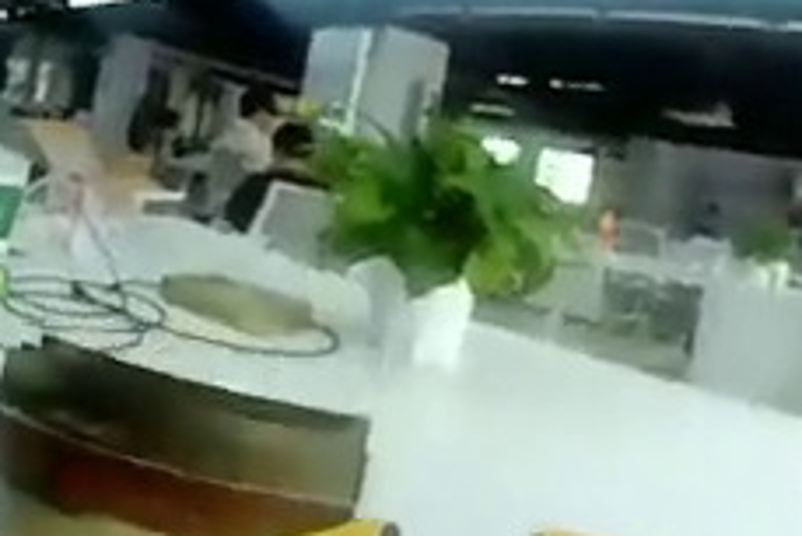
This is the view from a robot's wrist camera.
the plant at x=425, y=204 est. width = 19.1 centimetres
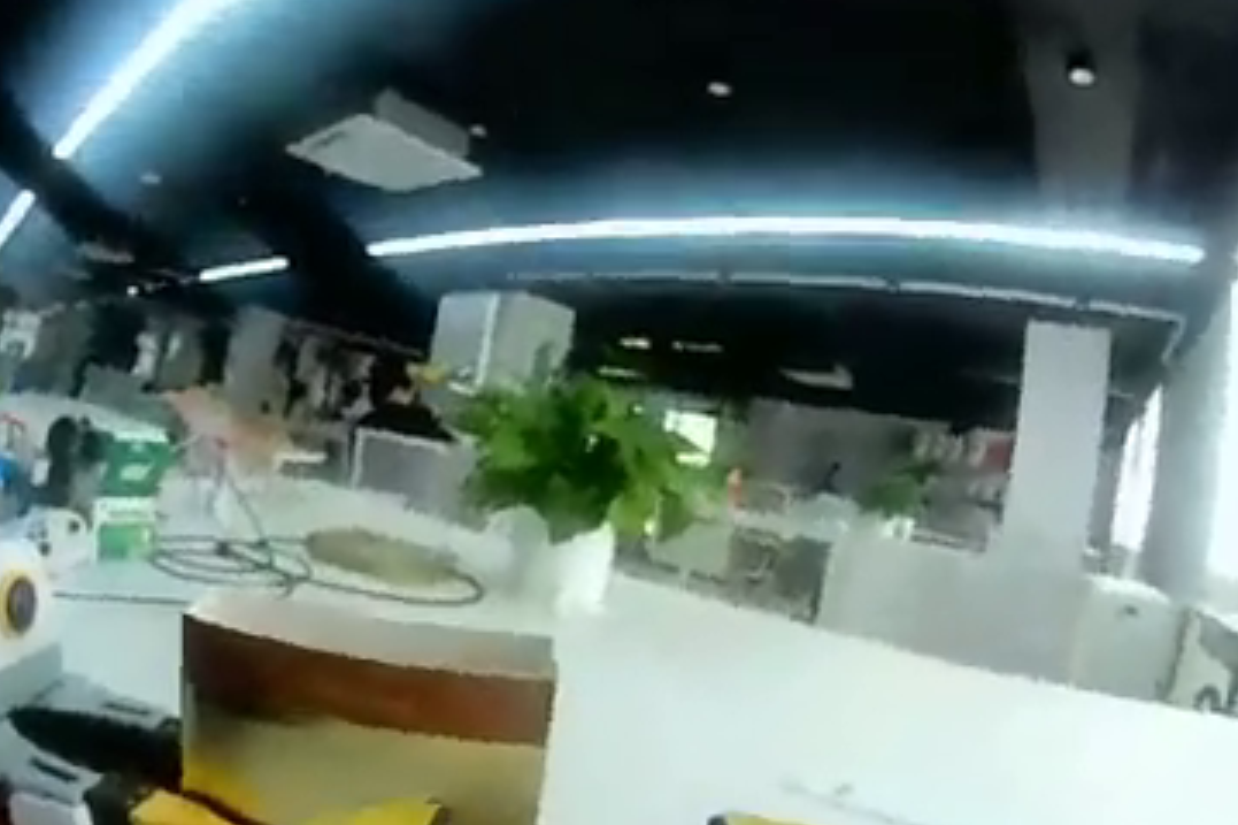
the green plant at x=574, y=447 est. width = 19.4 centimetres
